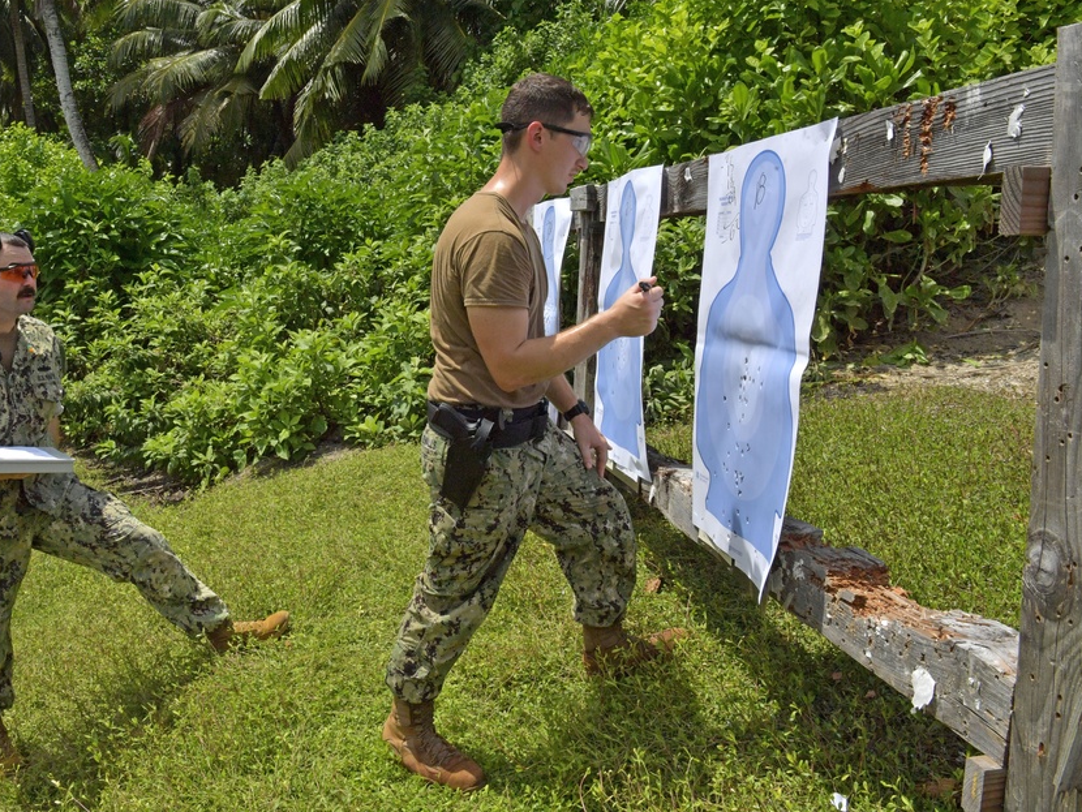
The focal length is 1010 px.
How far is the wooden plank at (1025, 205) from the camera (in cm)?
192.6
